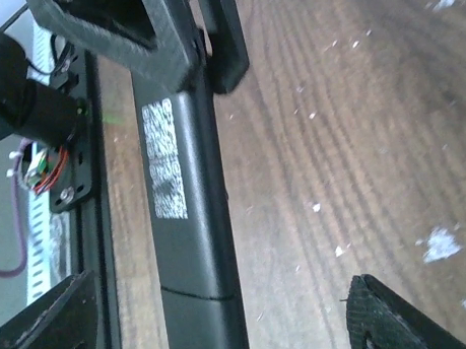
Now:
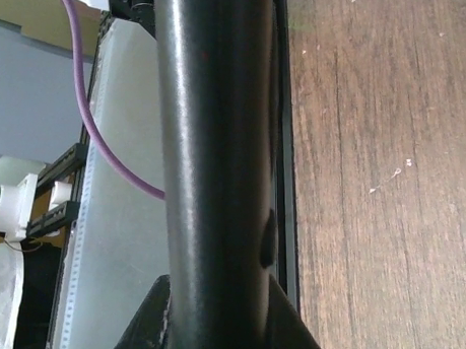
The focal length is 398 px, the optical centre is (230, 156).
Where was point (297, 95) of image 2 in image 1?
[112, 175]
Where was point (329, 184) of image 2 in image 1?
[138, 243]
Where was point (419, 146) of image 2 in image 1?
hidden
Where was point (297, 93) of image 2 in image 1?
[112, 173]
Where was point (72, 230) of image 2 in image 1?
out of view
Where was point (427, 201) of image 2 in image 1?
hidden
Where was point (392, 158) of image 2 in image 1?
hidden
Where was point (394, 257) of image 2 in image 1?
hidden
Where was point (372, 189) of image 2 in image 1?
hidden
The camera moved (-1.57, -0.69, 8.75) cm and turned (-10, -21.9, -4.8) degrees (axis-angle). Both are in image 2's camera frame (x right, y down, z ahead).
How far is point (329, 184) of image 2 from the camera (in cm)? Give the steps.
In image 1: (138, 243)
Lens distortion: small
Without the rotation = (138, 243) rotated by (10, 21.9, 4.8) degrees = (289, 169)
Shift in x = 289 - 329 = -40 px
Pixels from centre = 289 - 230 = 59 px
Depth = (focal length × move right - pixels from centre × move ahead) / shift = (398 × (-1.57) - 59 × 8.75) / (-40) = (-624.86 - 516.25) / (-40) = -1141.11 / (-40) = 28.5 cm
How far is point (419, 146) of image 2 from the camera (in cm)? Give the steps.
In image 1: hidden, so can't triangulate
Depth by eye ≈ 23.1 cm
